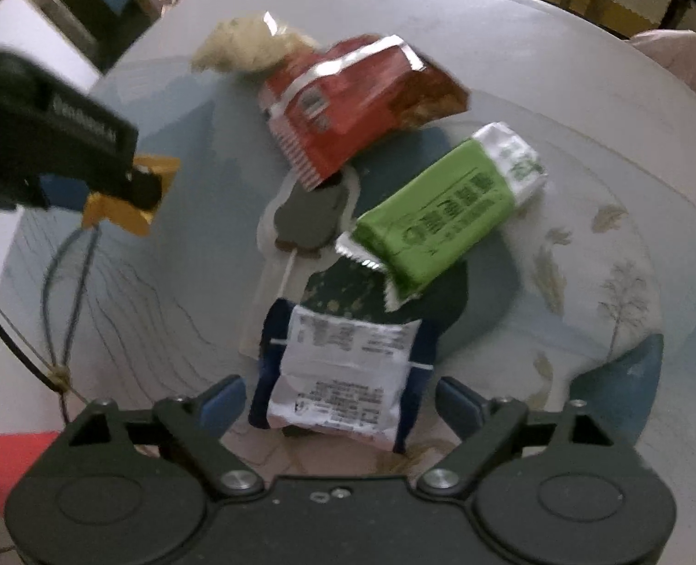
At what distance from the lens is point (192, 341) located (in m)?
0.180

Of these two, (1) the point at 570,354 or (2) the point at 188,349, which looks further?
(2) the point at 188,349

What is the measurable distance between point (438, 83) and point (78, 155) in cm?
17.1

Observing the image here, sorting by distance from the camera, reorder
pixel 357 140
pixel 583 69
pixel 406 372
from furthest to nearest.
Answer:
pixel 583 69 → pixel 357 140 → pixel 406 372

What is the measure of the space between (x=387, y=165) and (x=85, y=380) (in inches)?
9.80

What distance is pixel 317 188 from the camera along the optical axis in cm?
18.2

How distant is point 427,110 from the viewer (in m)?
0.173

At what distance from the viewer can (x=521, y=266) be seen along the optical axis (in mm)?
167

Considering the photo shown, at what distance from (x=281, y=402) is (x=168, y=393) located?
0.083m

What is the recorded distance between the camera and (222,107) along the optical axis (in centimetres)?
21.6

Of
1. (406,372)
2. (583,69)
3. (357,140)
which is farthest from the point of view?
(583,69)

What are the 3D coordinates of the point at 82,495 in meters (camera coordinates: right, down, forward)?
(-0.048, 0.038, 0.038)

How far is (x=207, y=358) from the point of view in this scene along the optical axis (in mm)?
176

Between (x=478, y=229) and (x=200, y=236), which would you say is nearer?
(x=478, y=229)

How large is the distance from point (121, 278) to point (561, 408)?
0.920ft

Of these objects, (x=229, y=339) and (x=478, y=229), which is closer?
(x=478, y=229)

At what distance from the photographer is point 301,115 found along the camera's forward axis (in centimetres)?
17.6

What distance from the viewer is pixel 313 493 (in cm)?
5.2

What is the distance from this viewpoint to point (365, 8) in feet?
0.744

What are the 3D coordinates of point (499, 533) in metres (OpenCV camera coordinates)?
(0.024, 0.038, 0.038)

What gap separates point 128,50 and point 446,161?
387mm

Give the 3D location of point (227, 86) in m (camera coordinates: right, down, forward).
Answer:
(-0.091, -0.152, 0.221)

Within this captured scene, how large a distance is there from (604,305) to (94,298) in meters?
0.331
